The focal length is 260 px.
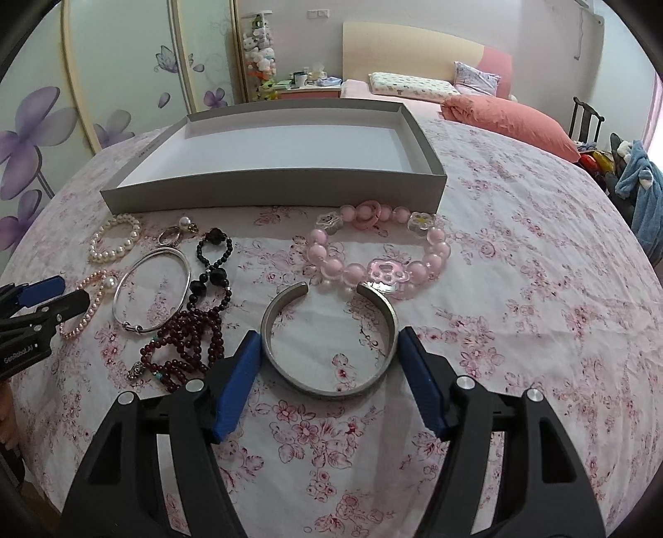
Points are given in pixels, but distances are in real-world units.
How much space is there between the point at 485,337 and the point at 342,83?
2102 mm

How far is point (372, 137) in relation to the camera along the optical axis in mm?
270

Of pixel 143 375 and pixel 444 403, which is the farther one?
pixel 143 375

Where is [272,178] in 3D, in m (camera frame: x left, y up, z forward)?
(0.040, 0.062, 0.166)

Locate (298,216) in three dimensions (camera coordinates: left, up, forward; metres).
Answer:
(0.023, 0.038, 0.182)

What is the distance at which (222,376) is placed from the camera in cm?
7.7

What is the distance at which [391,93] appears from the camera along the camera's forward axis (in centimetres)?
138.2

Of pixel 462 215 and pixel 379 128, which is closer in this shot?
pixel 462 215

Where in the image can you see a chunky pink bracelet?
(319, 252)

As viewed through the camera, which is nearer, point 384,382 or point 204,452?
point 204,452

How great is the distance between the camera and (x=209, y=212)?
0.622 ft

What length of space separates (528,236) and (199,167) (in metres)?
0.33

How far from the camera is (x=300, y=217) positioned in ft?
0.59

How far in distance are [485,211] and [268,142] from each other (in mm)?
243

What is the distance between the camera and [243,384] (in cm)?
8.5

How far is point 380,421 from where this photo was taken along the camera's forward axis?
0.10 m

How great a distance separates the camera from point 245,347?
97mm

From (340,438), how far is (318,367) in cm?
3.6

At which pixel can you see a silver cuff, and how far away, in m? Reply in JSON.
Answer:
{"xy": [327, 389], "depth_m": 0.109}
